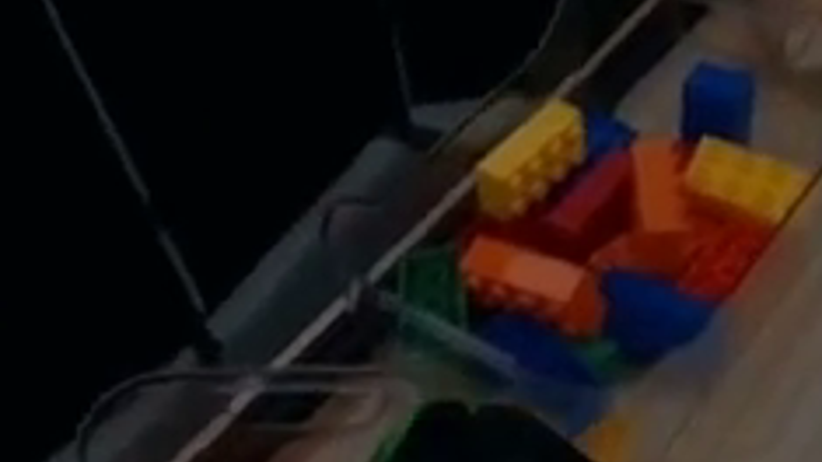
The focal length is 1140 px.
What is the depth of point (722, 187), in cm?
57.1
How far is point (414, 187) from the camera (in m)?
0.624
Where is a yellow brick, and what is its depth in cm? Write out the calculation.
Pixel: (746, 183)
Opposite edges: (689, 163), (794, 201)
Span in pixels = √((794 − 689)² + (201 − 163)²) = 112 px
Real span ≈ 5.5 cm
Distance from the camera = focal length × real span / span in pixels = 1140 × 5.5 / 112 = 56.0 cm
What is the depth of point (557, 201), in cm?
60.1
